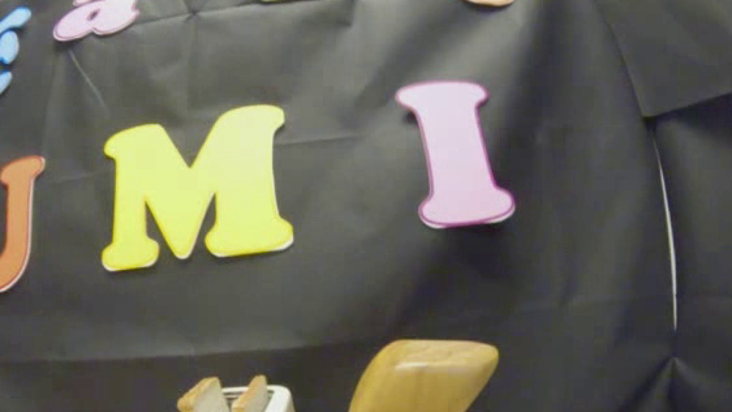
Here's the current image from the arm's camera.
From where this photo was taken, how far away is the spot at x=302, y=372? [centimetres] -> 60.6 cm
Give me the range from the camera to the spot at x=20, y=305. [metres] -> 0.573 m
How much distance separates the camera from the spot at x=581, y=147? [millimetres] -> 736 mm
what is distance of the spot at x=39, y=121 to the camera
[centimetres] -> 65.9 cm
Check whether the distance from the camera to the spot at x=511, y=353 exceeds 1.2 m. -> No
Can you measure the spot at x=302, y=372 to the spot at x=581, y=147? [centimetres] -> 69.0 cm
